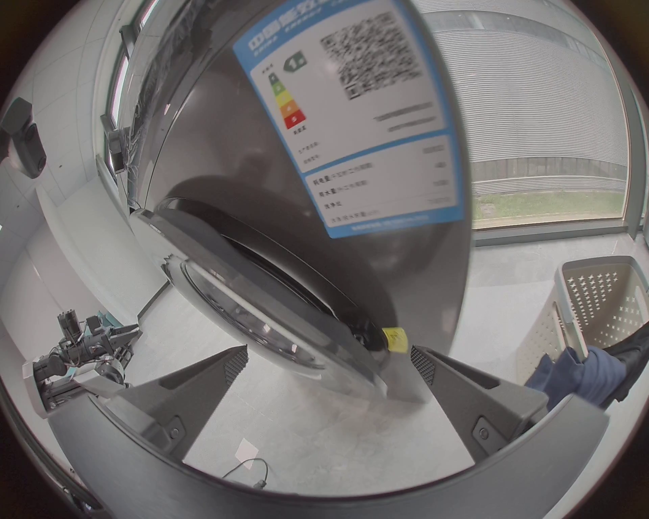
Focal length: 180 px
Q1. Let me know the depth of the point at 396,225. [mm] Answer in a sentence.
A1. Relative to the camera, the point at 396,225 sits at a depth of 78 millimetres.

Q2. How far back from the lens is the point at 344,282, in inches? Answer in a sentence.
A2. The point at 344,282 lies at roughly 4.7 inches from the camera.

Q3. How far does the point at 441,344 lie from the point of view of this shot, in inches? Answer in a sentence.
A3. Along the camera's viewing axis, the point at 441,344 is 5.2 inches out.

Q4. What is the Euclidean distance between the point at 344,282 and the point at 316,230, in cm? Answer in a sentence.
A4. The actual distance between the point at 344,282 and the point at 316,230 is close to 4.3 centimetres.

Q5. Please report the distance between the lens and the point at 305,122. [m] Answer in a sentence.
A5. The estimated depth of the point at 305,122 from the camera is 0.060 metres.

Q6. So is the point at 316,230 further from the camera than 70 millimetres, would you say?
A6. yes

